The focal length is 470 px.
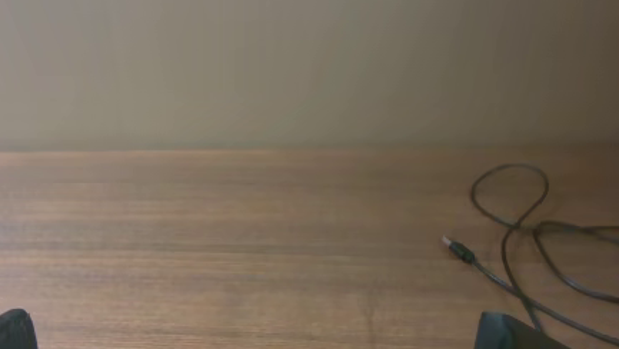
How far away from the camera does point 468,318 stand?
362 millimetres

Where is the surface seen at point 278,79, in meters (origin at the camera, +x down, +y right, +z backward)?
(-0.126, -0.043, -0.612)

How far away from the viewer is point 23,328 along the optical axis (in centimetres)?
8.5

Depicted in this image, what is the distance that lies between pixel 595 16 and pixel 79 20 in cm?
64.3

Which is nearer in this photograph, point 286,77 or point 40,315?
point 40,315

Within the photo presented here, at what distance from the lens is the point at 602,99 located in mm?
650

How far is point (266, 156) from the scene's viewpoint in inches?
24.09

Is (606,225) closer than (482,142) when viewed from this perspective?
Yes

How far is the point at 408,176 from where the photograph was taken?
568 millimetres

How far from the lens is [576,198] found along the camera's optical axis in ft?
1.739

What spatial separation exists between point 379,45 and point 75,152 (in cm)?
43.8

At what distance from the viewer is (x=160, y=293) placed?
1.226 ft

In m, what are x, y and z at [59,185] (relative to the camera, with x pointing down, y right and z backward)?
(0.013, -0.303, -0.533)

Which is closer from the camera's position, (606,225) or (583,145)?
(606,225)

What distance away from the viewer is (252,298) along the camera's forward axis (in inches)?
14.68

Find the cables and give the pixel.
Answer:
(609, 238)

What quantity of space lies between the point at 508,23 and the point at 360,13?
18.4 centimetres

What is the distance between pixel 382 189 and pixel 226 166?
195 mm
